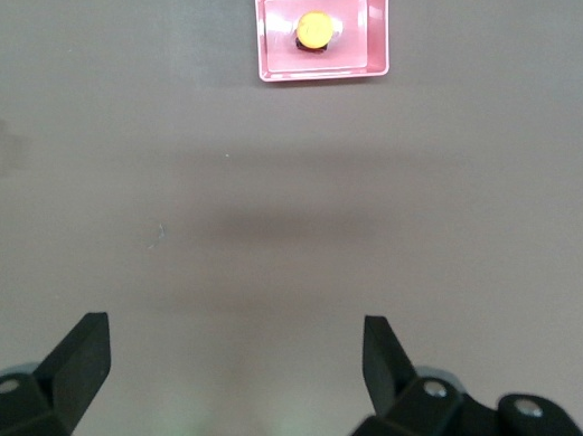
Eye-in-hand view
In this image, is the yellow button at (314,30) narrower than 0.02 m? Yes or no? No
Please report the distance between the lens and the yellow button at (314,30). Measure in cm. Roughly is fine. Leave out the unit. 46
